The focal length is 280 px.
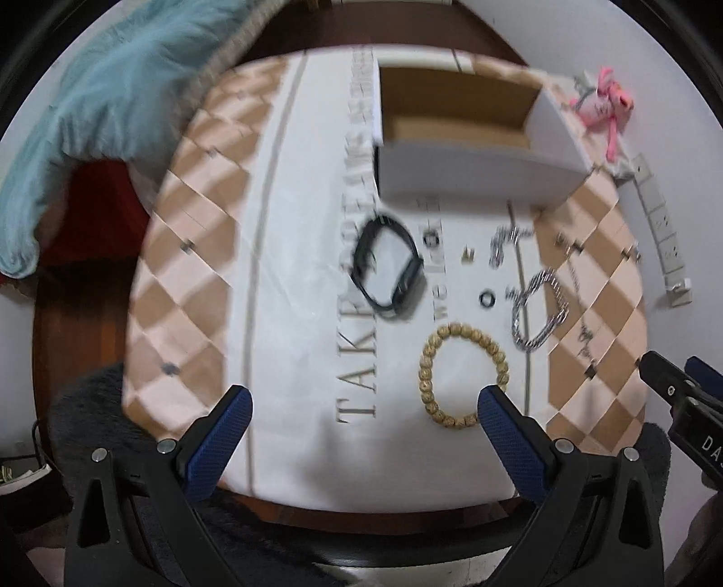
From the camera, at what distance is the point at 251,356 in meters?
0.21

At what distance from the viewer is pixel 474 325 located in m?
0.20

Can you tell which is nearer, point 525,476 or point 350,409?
point 525,476

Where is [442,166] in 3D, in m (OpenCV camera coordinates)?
(0.057, -0.101, 0.176)

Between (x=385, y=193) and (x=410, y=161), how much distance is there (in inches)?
1.92

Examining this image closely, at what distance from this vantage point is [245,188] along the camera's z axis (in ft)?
0.78

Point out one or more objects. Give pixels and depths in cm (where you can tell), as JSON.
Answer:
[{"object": "small black ring", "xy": [488, 299]}, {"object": "black band watch", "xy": [389, 269]}, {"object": "short silver chain", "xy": [513, 235]}, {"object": "blue duvet", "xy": [100, 100]}, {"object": "open white cardboard box", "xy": [475, 174], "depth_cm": 18.2}, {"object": "wooden bead bracelet", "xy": [463, 375]}]

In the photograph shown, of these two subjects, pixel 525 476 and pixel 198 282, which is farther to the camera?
pixel 198 282

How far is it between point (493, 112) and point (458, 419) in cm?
30.5

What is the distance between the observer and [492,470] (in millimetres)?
179

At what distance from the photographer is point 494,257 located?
21.2 cm

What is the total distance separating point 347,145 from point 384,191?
3.02 inches

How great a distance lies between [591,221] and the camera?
0.697ft

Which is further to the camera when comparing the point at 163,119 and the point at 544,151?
the point at 163,119

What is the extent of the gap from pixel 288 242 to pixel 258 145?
0.13m

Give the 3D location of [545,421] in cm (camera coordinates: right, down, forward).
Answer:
(15.5, 9.7, 18.3)

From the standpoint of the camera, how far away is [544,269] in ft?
0.68

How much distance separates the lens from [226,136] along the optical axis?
257mm
